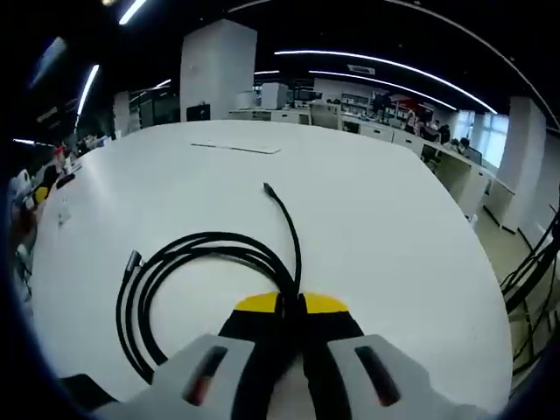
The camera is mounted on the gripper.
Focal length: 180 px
pixel x=376, y=250 z distance from camera:
6.9 inches
pixel x=248, y=200 vs pixel x=225, y=257 closest:
pixel x=225, y=257
nearest pick (pixel x=282, y=144, pixel x=181, y=178):
pixel x=181, y=178
dist pixel x=376, y=250 to pixel x=155, y=224:
10.1 inches
measured depth of pixel x=412, y=214:
9.5 inches
pixel x=155, y=224 range from camera:
7.2 inches
